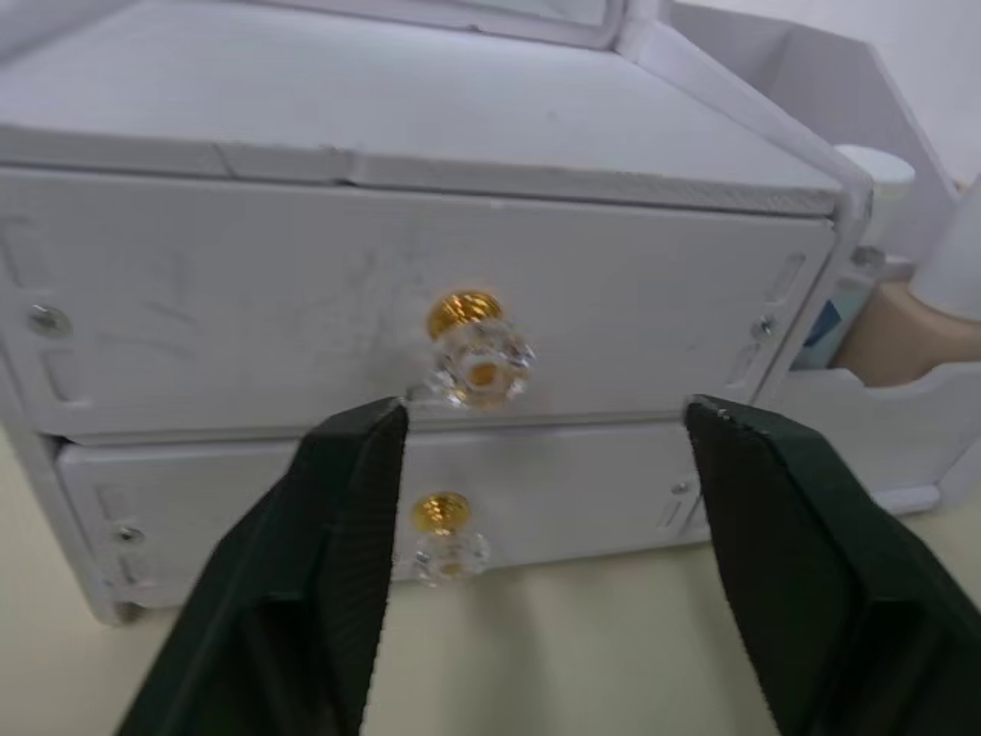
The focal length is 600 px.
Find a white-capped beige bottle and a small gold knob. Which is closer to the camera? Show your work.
White-capped beige bottle: pixel (917, 325), depth ≈ 18.6 cm
Small gold knob: pixel (465, 307), depth ≈ 10.9 cm
Depths: 10.9 < 18.6
Answer: small gold knob
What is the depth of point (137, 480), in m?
0.12
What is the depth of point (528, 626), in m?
0.16
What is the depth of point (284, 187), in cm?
9.3
